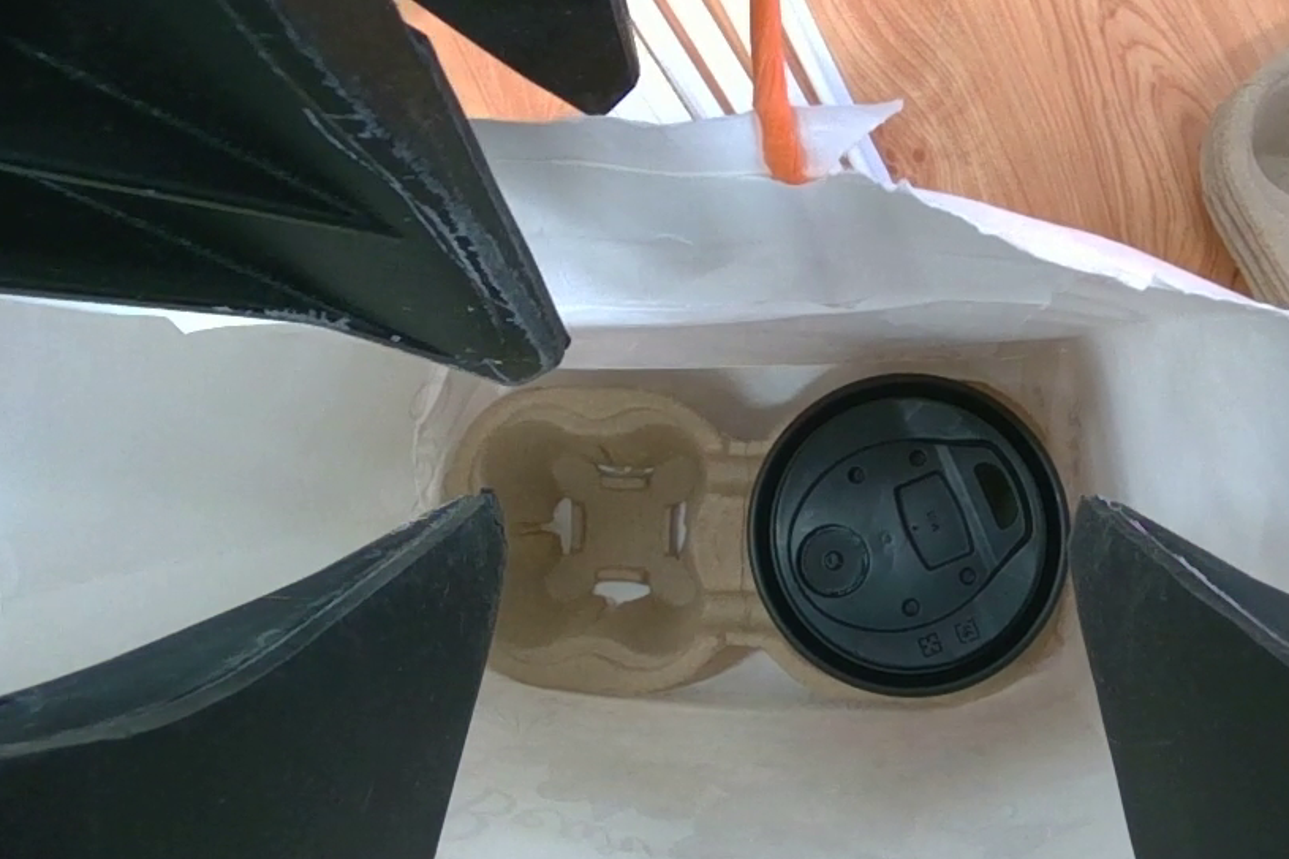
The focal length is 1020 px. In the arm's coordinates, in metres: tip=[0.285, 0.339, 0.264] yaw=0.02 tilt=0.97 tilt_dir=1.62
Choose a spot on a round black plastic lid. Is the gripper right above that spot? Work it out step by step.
Round black plastic lid: at (908, 502)
Going straight down, the gripper lands at: (817, 507)
Offset right in the image ≈ 0.024 m
Offset up in the image ≈ 0.001 m
Image right, in the arm's axes = (cos(yaw), sin(yaw)) = (cos(0.02), sin(0.02)) = (1.000, 0.020)
Image up, in the arm's axes = (-sin(yaw), cos(yaw)) = (-0.020, 1.000)
Move = offset right · image right + offset up · image up = 0.024 · (1.000, 0.020) + 0.001 · (-0.020, 1.000) = (0.024, 0.001) m
New position = tip + move = (0.285, 0.339) + (0.024, 0.001) = (0.309, 0.340) m
Length of the move = √(0.024² + 0.001²) = 0.024 m
Lined up (within 0.02 m)? 0.024 ≥ 0.02, so no
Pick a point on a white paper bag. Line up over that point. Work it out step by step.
White paper bag: at (86, 470)
Going straight down, the gripper lands at: (817, 507)
Offset right in the image ≈ -0.145 m
Offset up in the image ≈ 0.009 m
Image right, in the arm's axes = (cos(yaw), sin(yaw)) = (cos(0.02), sin(0.02)) = (1.000, 0.020)
Image up, in the arm's axes = (-sin(yaw), cos(yaw)) = (-0.020, 1.000)
Move = offset right · image right + offset up · image up = -0.145 · (1.000, 0.020) + 0.009 · (-0.020, 1.000) = (-0.145, 0.006) m
New position = tip + move = (0.285, 0.339) + (-0.145, 0.006) = (0.140, 0.345) m
Length of the move = √((-0.145)² + 0.006²) = 0.145 m
Already lined up (within 0.02 m)? 0.145 ≥ 0.02, so no
